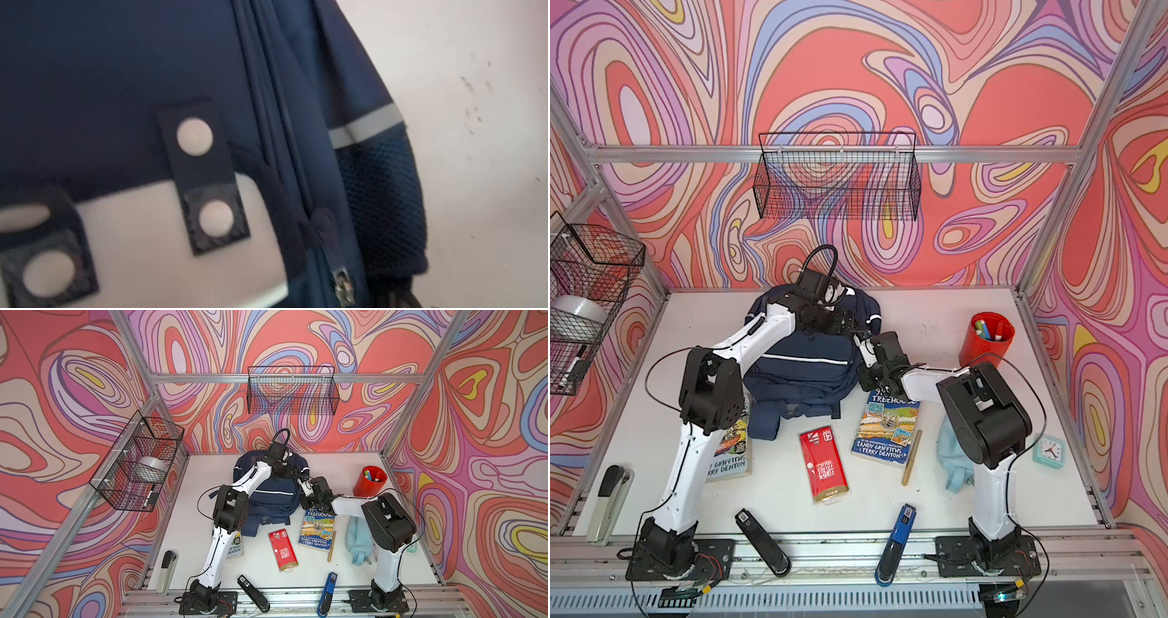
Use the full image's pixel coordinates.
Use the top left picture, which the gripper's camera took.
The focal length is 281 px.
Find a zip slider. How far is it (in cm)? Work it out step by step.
Position in the image: (344, 289)
Endpoints: (337, 271), (350, 306)
Apparent size = √((350 − 337)² + (306 − 271)²) = 37 px
Actual size ≈ 1.9 cm
Distance from the camera = focal length × actual size ÷ apparent size = 281 × 1.9 ÷ 37 = 14.4 cm
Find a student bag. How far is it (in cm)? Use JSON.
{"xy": [65, 56], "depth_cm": 11.4}
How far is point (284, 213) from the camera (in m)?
0.13
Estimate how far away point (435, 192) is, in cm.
22.3
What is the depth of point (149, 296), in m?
0.11
